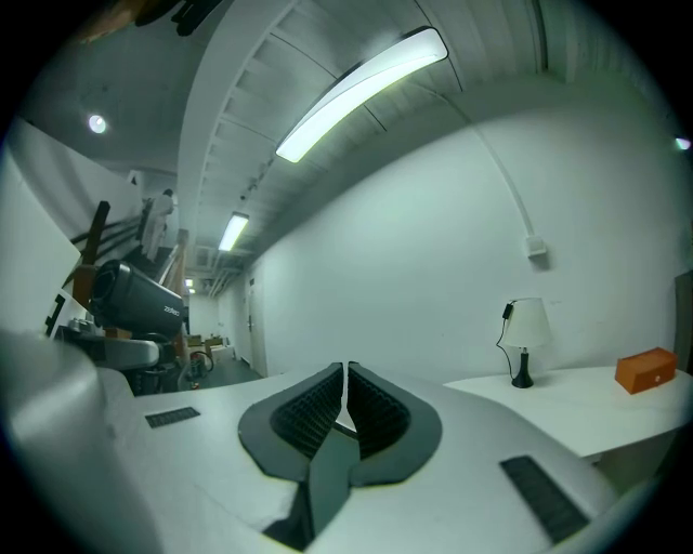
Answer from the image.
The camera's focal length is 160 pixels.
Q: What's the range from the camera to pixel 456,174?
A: The distance from the camera to pixel 456,174 comes out to 0.75 m.
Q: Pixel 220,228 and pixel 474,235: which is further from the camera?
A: Out of pixel 220,228 and pixel 474,235, the one further from the camera is pixel 220,228.
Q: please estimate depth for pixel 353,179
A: The camera depth at pixel 353,179 is 1.28 m.
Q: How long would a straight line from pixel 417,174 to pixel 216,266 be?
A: The estimated distance from pixel 216,266 to pixel 417,174 is 4.11 m.
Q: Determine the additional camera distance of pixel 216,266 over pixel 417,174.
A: From the viewpoint, pixel 216,266 is farther than pixel 417,174 by approximately 2.23 m.
